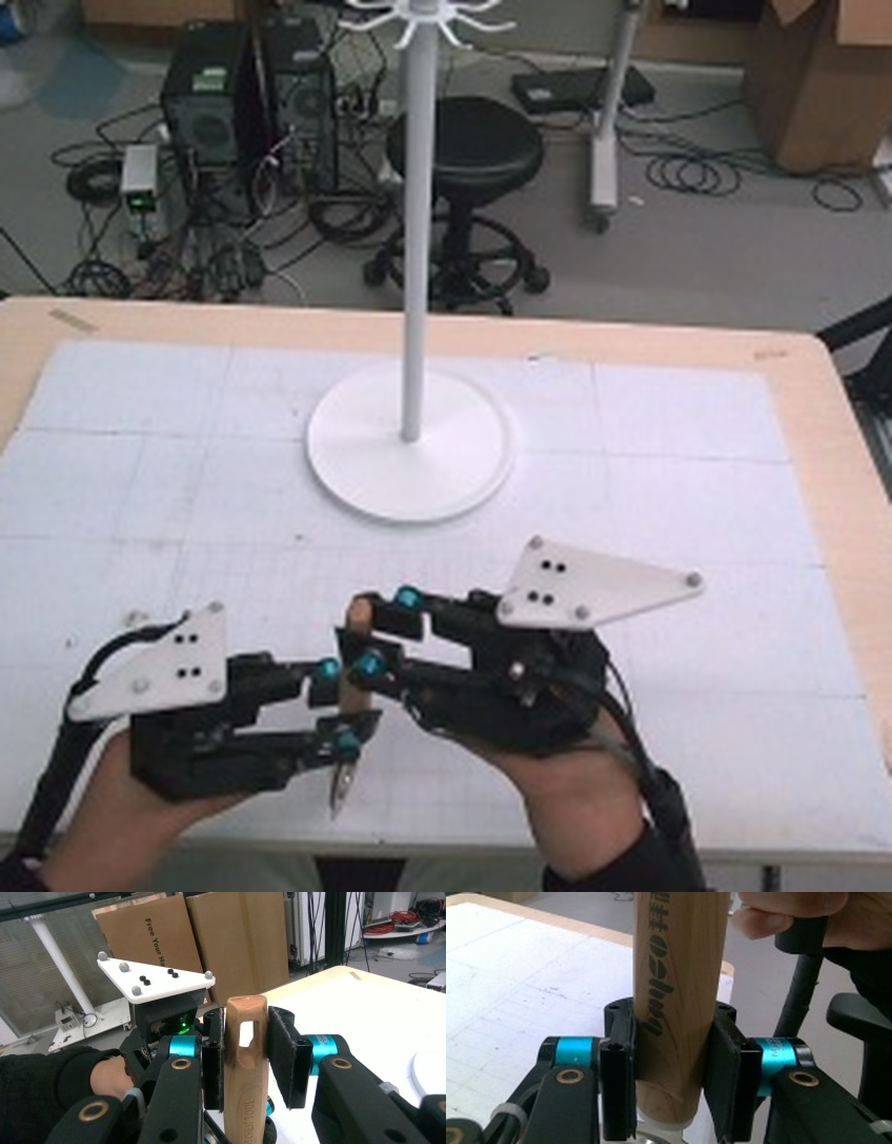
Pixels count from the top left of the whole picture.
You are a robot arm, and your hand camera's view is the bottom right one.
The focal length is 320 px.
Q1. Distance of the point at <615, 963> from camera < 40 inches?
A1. yes

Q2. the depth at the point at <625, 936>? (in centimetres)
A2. around 56.9 centimetres

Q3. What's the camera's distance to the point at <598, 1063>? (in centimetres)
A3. around 7.5 centimetres

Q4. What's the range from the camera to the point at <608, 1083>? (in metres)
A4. around 0.073 metres

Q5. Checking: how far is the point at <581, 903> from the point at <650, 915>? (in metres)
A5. around 2.954 metres

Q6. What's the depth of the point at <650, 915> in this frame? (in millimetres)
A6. around 78 millimetres

